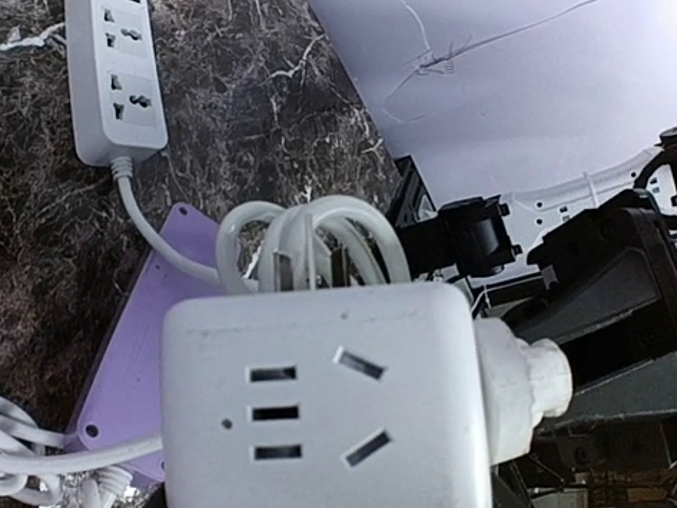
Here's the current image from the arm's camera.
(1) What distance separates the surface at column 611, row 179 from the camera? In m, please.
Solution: I'd estimate 0.467m.
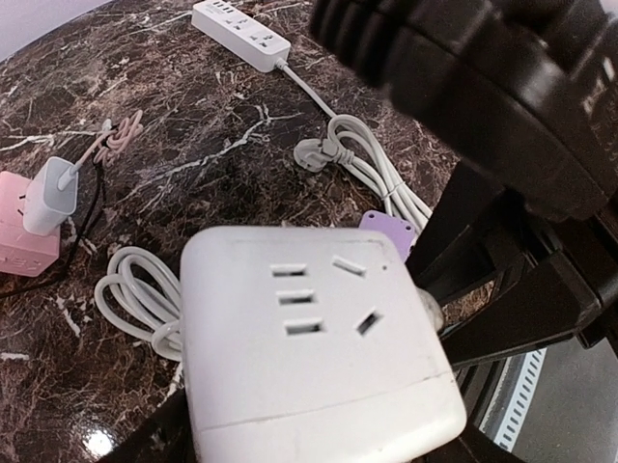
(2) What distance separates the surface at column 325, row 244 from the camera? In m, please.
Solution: I'd estimate 0.074m.
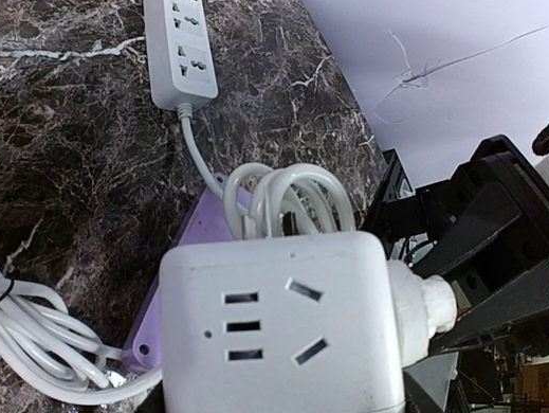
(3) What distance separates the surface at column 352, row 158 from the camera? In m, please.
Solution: I'd estimate 0.552m.
